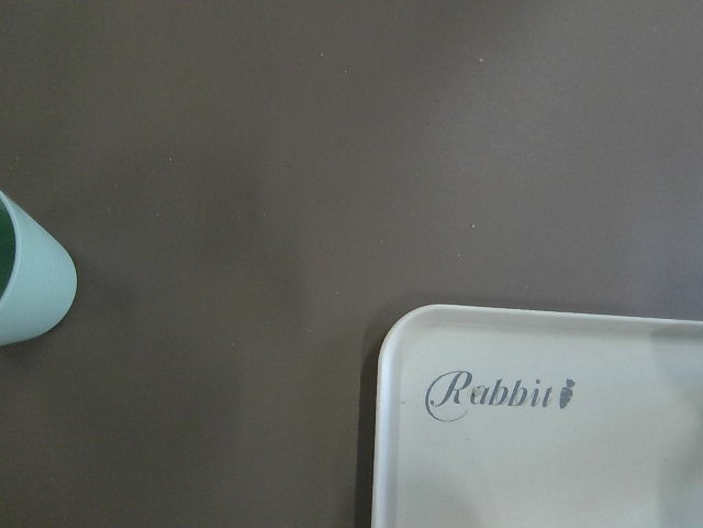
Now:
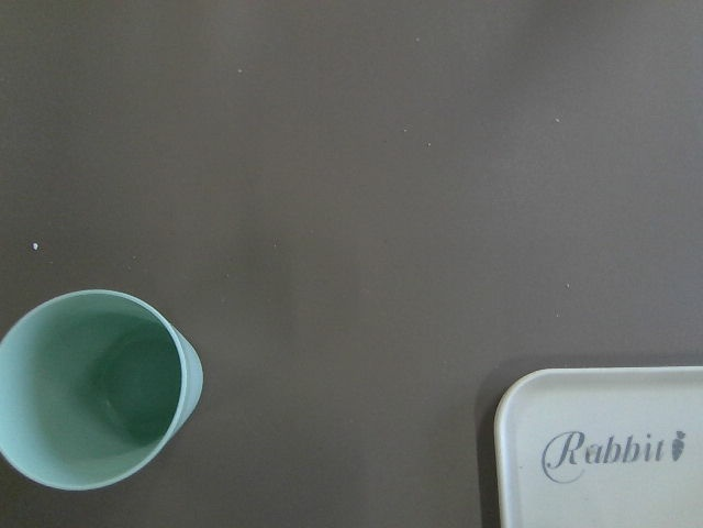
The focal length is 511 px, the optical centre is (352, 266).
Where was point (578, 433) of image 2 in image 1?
[466, 373]
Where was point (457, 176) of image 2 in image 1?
[370, 105]
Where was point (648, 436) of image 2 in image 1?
[537, 381]
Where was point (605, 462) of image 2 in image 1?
[490, 404]
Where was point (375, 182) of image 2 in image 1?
[283, 102]
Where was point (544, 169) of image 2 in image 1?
[461, 107]
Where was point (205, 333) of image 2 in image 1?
[85, 242]
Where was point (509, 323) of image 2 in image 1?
[407, 259]
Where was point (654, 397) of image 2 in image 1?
[547, 344]
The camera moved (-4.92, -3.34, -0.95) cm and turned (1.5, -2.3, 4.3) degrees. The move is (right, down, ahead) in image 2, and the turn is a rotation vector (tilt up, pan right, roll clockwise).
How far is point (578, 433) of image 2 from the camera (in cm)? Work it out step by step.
Match in image 1: (466, 373)
Lens distortion: small
With the camera's turn undone = (466, 373) rotated by (-1.5, 2.3, -4.3) degrees = (497, 378)
Disparity in x = 497 - 578 = -81 px
Pixels from centre = 497 - 352 = 145 px
Depth = (focal length * move right - pixels from centre * move ahead) / disparity = (511 * (-4.92) - 145 * (-0.95)) / (-81) = (-2514.12 - (-137.75)) / (-81) = -2376.37 / (-81) = 29.3 cm
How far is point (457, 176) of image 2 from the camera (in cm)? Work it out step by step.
Match in image 1: (370, 105)
Lens distortion: small
With the camera's turn undone = (370, 105) rotated by (-1.5, 2.3, -4.3) degrees = (379, 118)
Disparity in x = 379 - 457 = -78 px
Pixels from centre = 379 - 352 = 27 px
Depth = (focal length * move right - pixels from centre * move ahead) / disparity = (511 * (-4.92) - 27 * (-0.95)) / (-78) = (-2514.12 - (-25.65)) / (-78) = -2488.47 / (-78) = 31.9 cm
